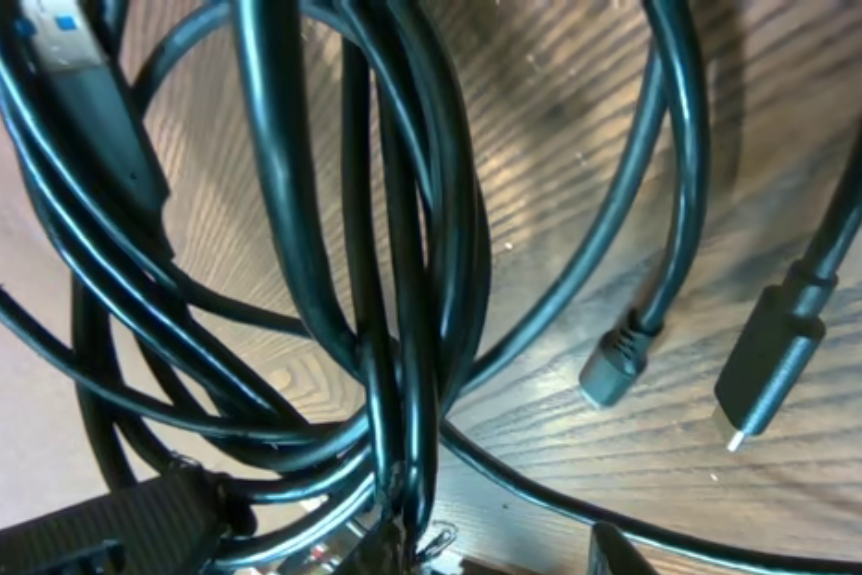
Input: Guess how far the plug at pixel [615, 367] is from the lens. I need it in cm.
Output: 13.8 cm.
Input: the plug at pixel [615, 367], width
I need it in cm.
Output: 1.1 cm.
